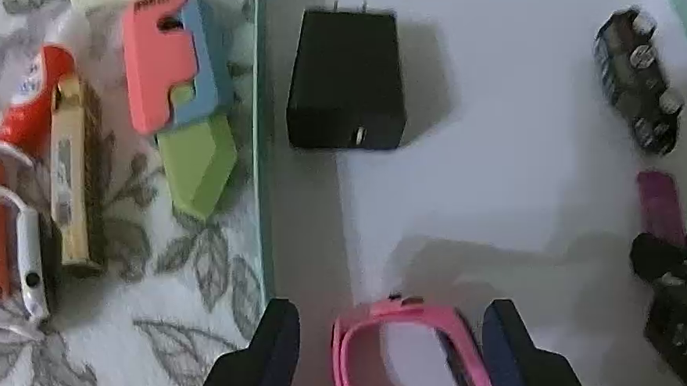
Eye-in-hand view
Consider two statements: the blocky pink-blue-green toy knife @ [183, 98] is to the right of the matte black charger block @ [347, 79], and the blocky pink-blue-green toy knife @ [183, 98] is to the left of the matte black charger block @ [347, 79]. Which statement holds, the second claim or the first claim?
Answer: the second claim
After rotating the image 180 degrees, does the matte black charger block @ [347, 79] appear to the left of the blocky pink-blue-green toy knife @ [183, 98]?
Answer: yes
